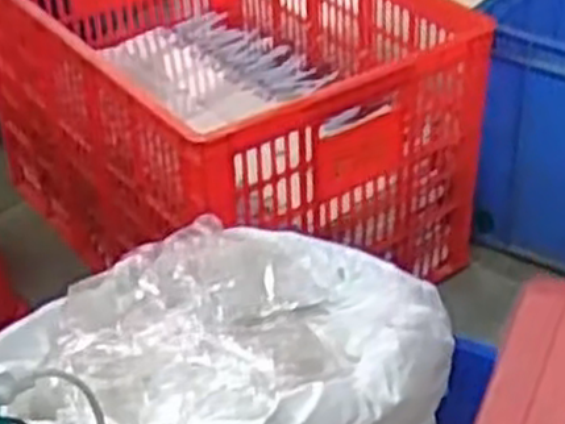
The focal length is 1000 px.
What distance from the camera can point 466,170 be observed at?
1.457 meters

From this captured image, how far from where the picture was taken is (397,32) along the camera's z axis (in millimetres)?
1485

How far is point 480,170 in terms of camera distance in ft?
4.812

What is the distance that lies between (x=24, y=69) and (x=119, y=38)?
1.273 ft

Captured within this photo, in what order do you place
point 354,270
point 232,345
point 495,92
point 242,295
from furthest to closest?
point 495,92 → point 354,270 → point 242,295 → point 232,345

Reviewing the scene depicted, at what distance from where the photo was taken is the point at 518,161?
4.716 feet

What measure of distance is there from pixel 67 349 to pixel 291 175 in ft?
1.569

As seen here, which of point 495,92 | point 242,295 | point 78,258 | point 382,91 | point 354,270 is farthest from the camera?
point 78,258

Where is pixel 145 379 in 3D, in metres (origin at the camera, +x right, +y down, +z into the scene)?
(-0.100, 0.125, 0.777)

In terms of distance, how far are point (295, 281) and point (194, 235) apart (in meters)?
0.106

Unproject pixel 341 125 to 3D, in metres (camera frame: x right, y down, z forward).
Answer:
(0.073, -0.106, 1.224)

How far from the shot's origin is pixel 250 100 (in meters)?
1.534

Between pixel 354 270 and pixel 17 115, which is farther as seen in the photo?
pixel 17 115

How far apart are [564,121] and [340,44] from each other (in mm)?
416

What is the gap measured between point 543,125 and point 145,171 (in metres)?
0.551

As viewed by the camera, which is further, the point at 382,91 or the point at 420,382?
the point at 382,91

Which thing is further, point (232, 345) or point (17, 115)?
point (17, 115)

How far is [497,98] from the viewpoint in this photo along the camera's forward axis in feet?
4.608

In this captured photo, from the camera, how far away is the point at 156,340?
2.530 feet

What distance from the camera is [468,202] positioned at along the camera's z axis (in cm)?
149.3

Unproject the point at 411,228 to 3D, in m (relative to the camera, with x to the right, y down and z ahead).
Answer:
(0.186, 0.024, 1.433)

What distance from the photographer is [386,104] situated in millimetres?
1267

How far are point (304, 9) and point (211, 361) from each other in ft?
3.485
